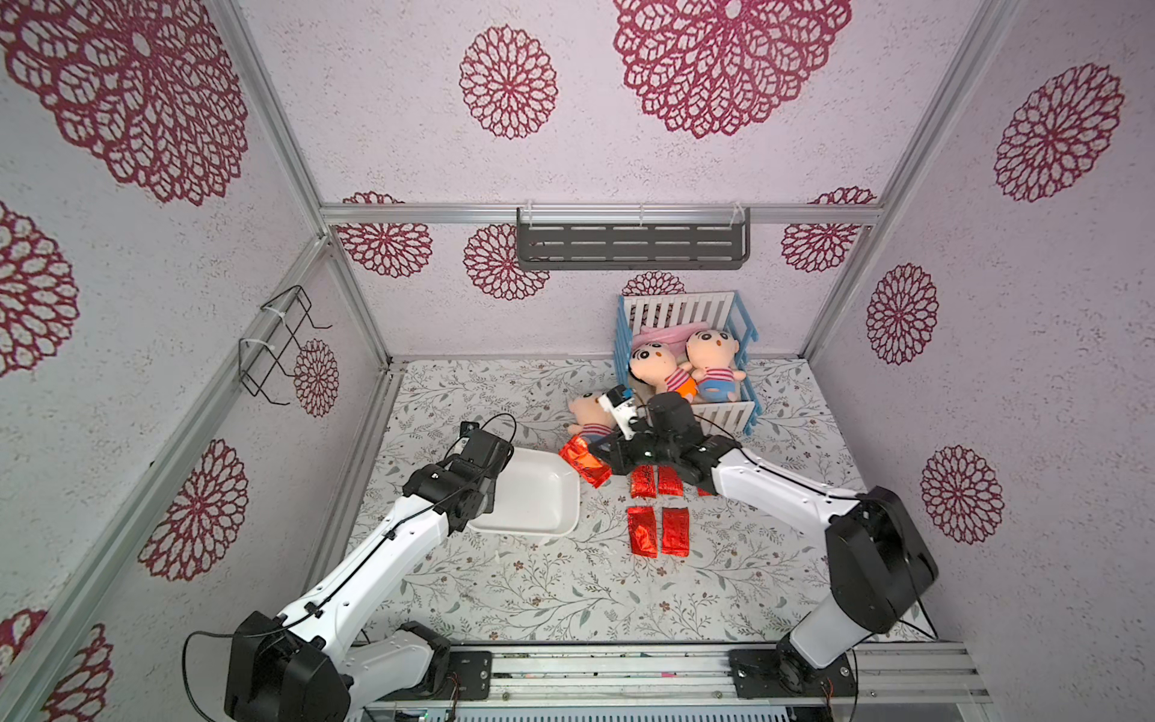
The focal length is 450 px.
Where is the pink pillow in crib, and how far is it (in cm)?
(674, 336), 113.6 cm
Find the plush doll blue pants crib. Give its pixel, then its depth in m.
(714, 351), 1.027 m
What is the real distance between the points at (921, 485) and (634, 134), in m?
0.88
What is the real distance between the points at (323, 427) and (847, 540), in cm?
101.7
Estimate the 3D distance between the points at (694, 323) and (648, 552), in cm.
58.2
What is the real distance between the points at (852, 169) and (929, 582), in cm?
81.4
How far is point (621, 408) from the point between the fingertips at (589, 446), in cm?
12.0
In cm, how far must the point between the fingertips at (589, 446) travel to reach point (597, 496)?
17.5
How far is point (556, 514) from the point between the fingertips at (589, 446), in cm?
18.8
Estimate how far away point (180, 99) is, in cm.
63.3
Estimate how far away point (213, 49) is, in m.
0.69
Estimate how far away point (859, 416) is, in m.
1.09
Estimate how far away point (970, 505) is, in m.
0.77
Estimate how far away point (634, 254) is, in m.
0.96
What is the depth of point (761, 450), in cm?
105.4
